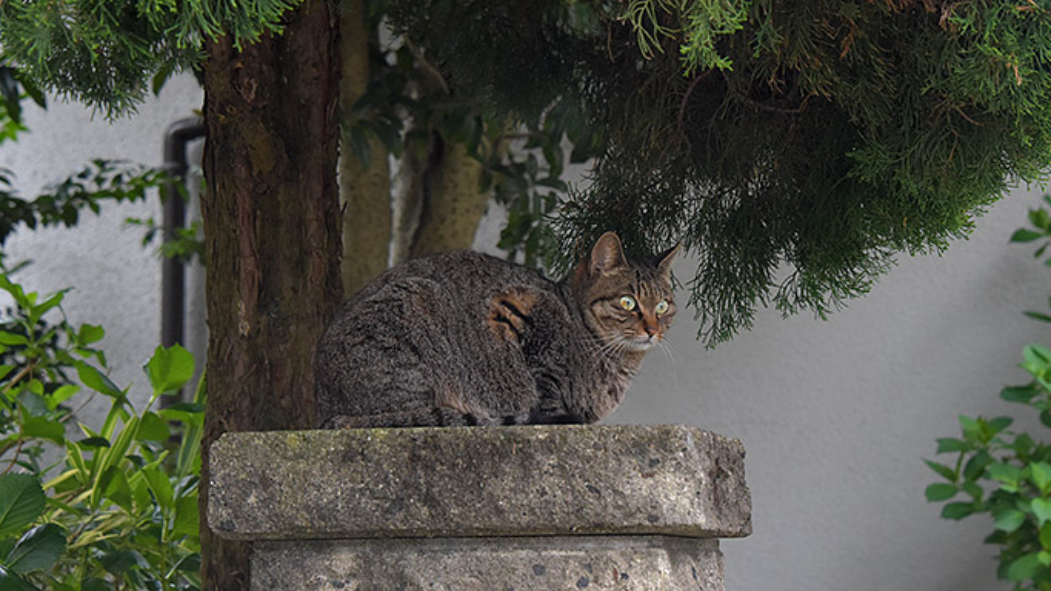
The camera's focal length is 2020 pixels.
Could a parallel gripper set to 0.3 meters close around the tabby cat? yes
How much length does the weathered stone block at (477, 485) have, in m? 0.53
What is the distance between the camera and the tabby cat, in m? 2.19
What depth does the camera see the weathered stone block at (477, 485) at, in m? 1.99
